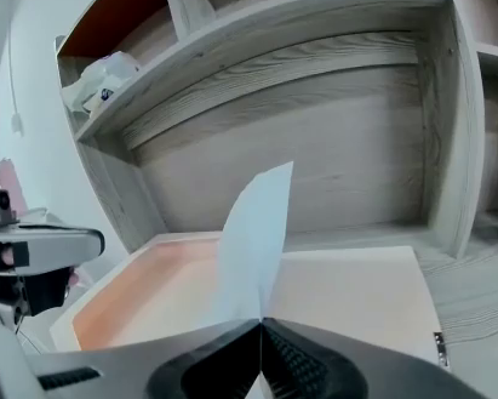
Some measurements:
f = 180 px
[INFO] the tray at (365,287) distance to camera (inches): 7.3
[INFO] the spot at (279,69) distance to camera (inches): 10.5
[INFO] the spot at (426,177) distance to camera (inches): 9.5
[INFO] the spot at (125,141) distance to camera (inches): 16.4
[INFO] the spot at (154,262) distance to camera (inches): 14.8
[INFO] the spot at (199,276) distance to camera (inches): 12.5
